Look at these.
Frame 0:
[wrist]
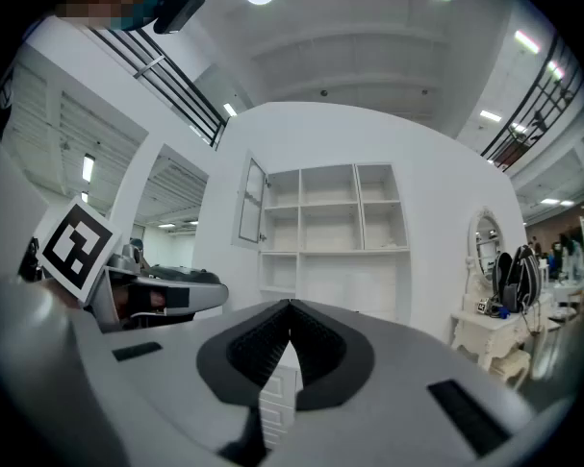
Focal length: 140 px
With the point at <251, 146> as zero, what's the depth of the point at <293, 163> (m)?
-0.29 m
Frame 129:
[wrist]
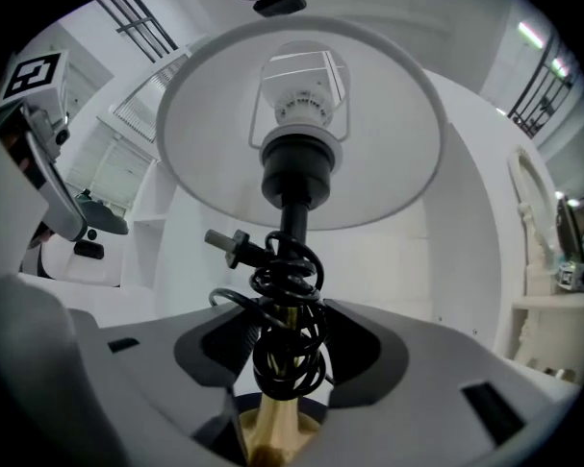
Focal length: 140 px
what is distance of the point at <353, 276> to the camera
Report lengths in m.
0.41 m
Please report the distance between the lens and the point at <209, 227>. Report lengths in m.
0.44 m
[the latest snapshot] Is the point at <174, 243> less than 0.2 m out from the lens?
no
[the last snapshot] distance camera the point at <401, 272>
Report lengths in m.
0.38 m
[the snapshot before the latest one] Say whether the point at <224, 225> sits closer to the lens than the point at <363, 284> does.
no
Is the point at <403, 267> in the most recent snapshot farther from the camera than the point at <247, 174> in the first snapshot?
no
